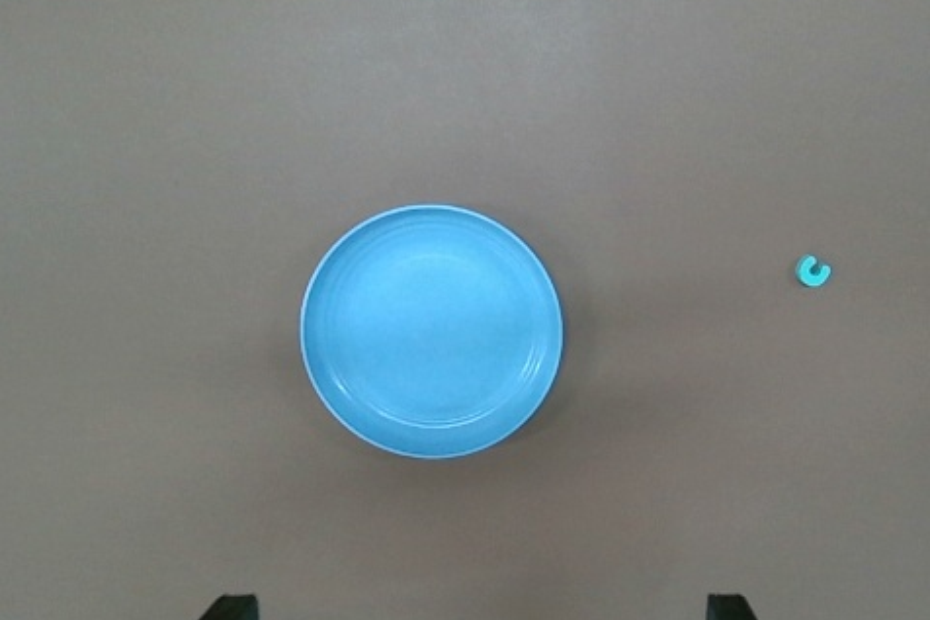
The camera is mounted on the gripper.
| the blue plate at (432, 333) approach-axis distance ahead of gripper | 437 millimetres |
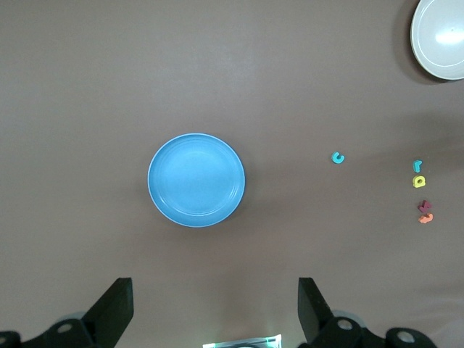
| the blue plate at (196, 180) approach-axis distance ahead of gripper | 436 millimetres |
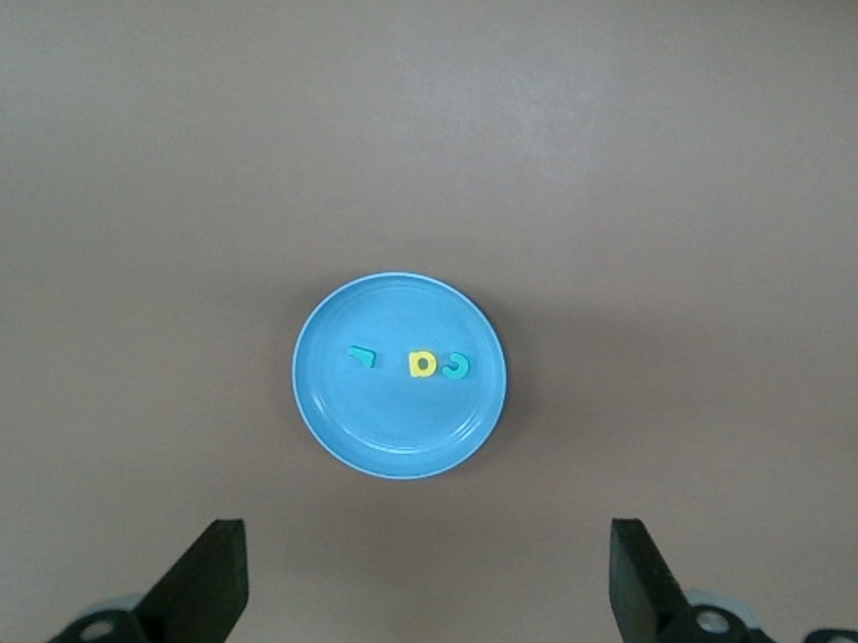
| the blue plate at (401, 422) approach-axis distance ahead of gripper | 427 millimetres |
